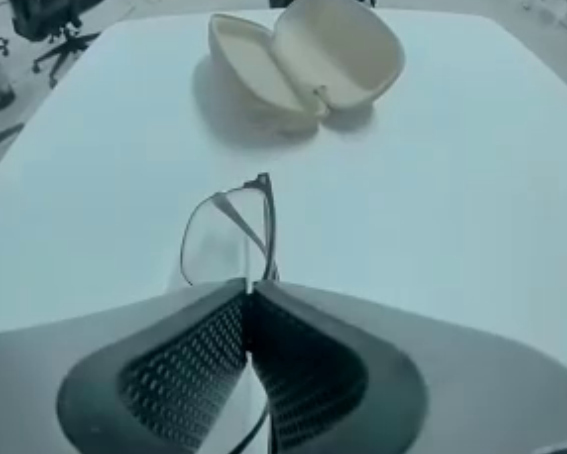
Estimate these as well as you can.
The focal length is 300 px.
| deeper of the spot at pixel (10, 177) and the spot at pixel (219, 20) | The spot at pixel (219, 20). |
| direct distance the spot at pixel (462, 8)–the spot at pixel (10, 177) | 3291 mm. |
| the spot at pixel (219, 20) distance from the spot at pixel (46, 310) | 275 mm. |
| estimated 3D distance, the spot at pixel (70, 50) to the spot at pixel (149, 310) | 2353 mm. |
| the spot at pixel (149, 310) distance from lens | 85 mm. |
